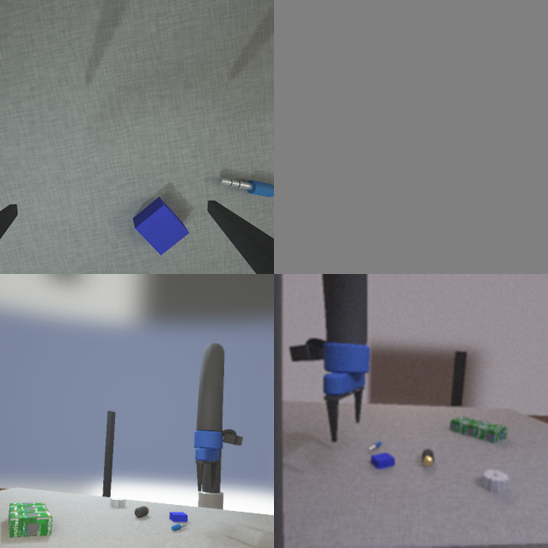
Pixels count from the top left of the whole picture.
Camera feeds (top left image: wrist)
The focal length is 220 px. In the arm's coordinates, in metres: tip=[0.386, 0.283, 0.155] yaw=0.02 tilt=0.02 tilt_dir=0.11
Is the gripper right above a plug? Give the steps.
Plug: at (252, 186)
Going straight down, the gripper lands at: (109, 166)
Offset right in the picture: about 0.128 m
Offset up in the picture: about -0.020 m
Picture right, in the arm's axes = (cos(yaw), sin(yaw)) = (cos(0.02), sin(0.02)) = (1.000, 0.020)
Picture up, in the arm's axes = (-sin(yaw), cos(yaw)) = (-0.020, 1.000)
Move = offset right * picture right + offset up * picture up = 0.128 * (1.000, 0.020) + (-0.020) * (-0.020, 1.000) = (0.128, -0.017) m
Target = tip + move = (0.386, 0.283) + (0.128, -0.017) = (0.514, 0.266) m
Distance to move = sqrt(0.128^2 + (-0.017)^2) = 0.129 m
Lined up (within 0.02 m)? 0.129 >= 0.02, so no
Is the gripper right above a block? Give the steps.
Block: at (160, 226)
Going straight down, the gripper lands at: (109, 166)
Offset right in the picture: about 0.043 m
Offset up in the picture: about -0.050 m
Picture right, in the arm's axes = (cos(yaw), sin(yaw)) = (cos(0.02), sin(0.02)) = (1.000, 0.020)
Picture up, in the arm's axes = (-sin(yaw), cos(yaw)) = (-0.020, 1.000)
Move = offset right * picture right + offset up * picture up = 0.043 * (1.000, 0.020) + (-0.050) * (-0.020, 1.000) = (0.044, -0.049) m
Target = tip + move = (0.386, 0.283) + (0.044, -0.049) = (0.430, 0.234) m
Distance to move = sqrt(0.044^2 + (-0.049)^2) = 0.066 m
Lined up (within 0.02 m)? 0.066 >= 0.02, so no
